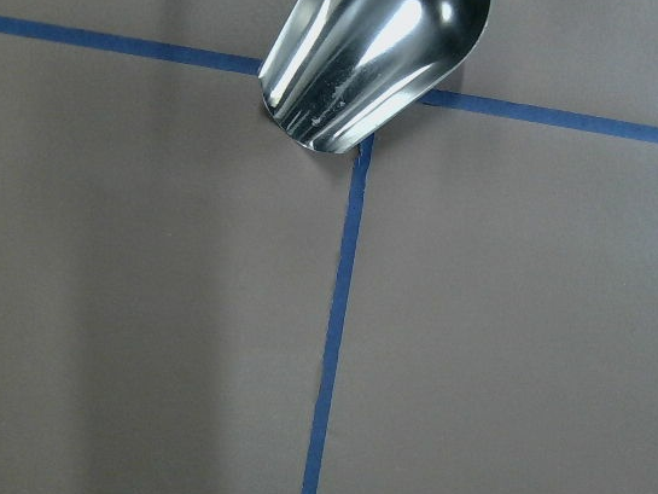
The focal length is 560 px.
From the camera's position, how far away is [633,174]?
35.8cm

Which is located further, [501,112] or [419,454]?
[419,454]

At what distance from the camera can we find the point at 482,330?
0.37 m

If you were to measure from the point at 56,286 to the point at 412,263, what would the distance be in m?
0.23

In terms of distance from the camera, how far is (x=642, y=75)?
35.1cm

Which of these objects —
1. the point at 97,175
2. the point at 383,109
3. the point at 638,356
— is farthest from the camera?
the point at 638,356

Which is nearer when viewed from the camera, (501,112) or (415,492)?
(501,112)

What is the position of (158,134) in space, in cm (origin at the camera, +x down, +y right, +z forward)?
(-7.0, -10.5, 34.6)

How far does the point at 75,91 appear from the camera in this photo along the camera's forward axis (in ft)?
1.12

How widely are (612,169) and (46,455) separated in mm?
410

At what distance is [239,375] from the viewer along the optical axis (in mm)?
365

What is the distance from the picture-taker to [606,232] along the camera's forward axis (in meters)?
0.36

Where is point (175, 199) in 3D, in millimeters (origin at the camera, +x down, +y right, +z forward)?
(-30, -96, 351)

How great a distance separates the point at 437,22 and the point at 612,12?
12.1cm

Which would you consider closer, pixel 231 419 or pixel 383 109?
pixel 383 109

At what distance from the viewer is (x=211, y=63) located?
0.34m

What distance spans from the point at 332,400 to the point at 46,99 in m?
0.26

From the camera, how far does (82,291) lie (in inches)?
13.98

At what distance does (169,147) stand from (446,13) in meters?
0.18

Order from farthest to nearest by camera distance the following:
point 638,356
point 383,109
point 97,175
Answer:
1. point 638,356
2. point 97,175
3. point 383,109

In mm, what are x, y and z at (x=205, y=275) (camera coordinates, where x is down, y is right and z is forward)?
(18, -78, 357)

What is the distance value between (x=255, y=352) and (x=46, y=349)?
132mm

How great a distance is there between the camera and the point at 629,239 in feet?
1.19
